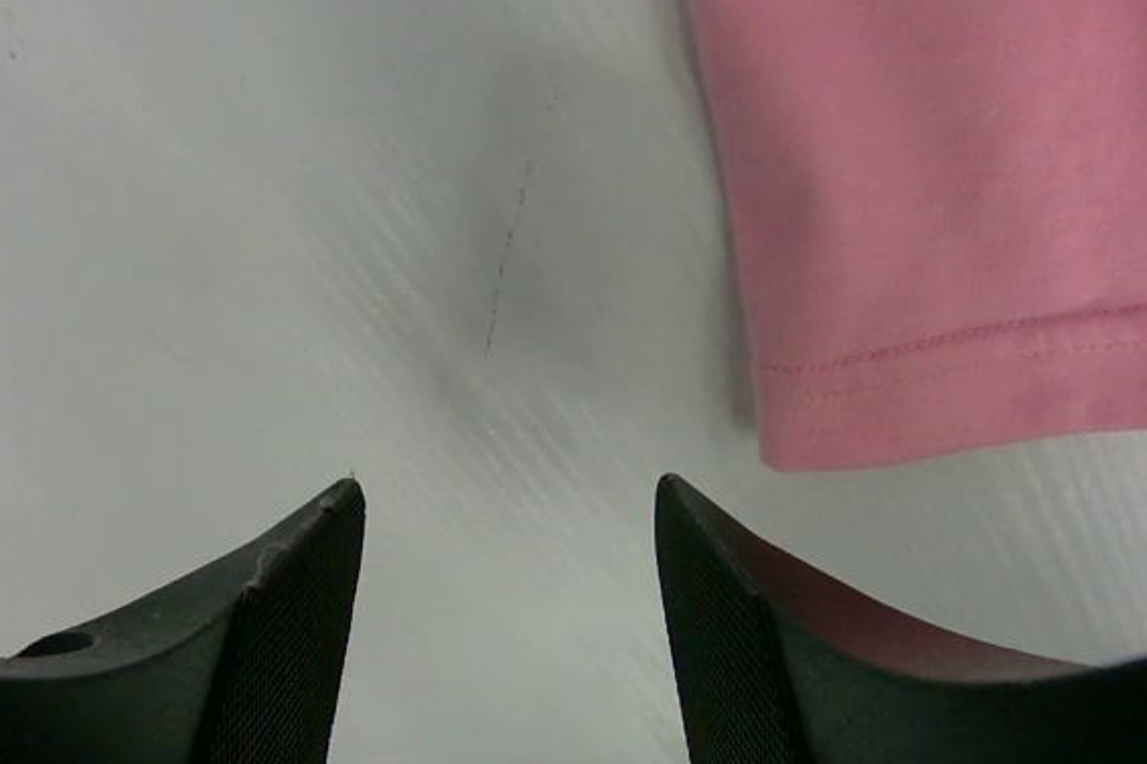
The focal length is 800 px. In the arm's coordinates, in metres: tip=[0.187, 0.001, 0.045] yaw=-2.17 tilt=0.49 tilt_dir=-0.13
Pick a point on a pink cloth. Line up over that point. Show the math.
Pink cloth: at (925, 71)
Spot straight below the gripper: (542, 404)
Error right in the picture ≈ 0.068 m
Error up in the picture ≈ 0.072 m
Picture right, in the arm's axes = (cos(yaw), sin(yaw)) = (cos(-2.17), sin(-2.17)) = (-0.564, -0.826)
Picture up, in the arm's axes = (-sin(yaw), cos(yaw)) = (0.826, -0.564)
Move = error right × picture right + error up × picture up = 0.068 × (-0.564, -0.826) + 0.072 × (0.826, -0.564) = (0.021, -0.097) m
New position = tip + move = (0.187, 0.001) + (0.021, -0.097) = (0.208, -0.096) m
Distance to move = √(0.021² + (-0.097)²) = 0.099 m
Lined up before moving (within 0.02 m)? 0.099 ≥ 0.02, so no
